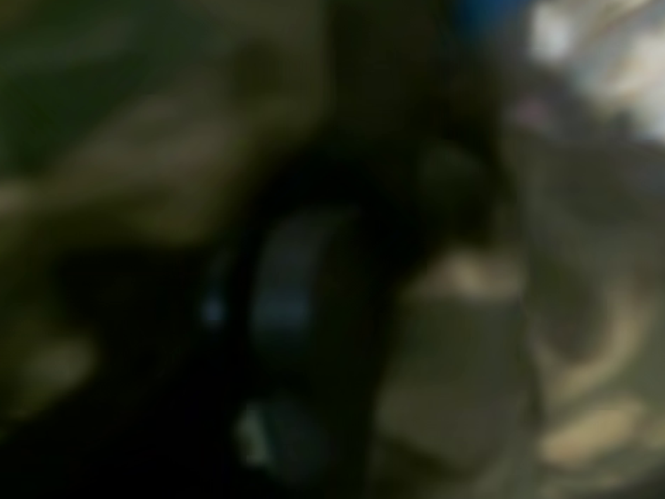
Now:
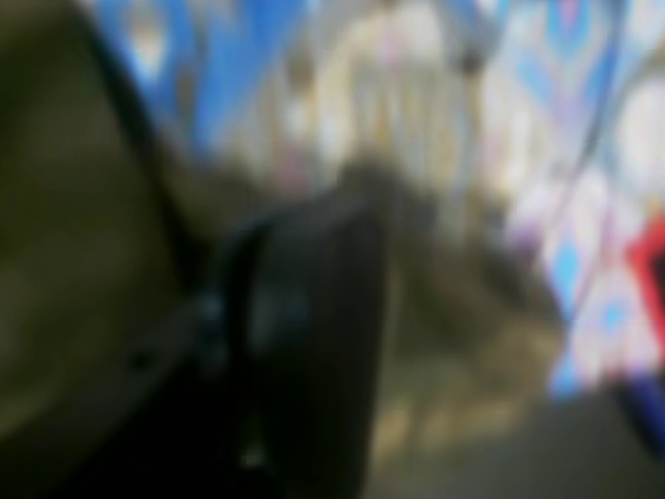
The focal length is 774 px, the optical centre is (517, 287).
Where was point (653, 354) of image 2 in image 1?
out of view
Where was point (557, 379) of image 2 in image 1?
out of view
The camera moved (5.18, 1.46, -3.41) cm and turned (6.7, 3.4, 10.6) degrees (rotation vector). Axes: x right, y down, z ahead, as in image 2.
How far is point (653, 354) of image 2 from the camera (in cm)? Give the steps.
Match in image 1: out of view, so can't triangulate
Depth by eye ~ 32.0 cm
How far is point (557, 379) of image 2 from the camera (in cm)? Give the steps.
Match in image 1: out of view, so can't triangulate
Depth by eye ~ 29.9 cm
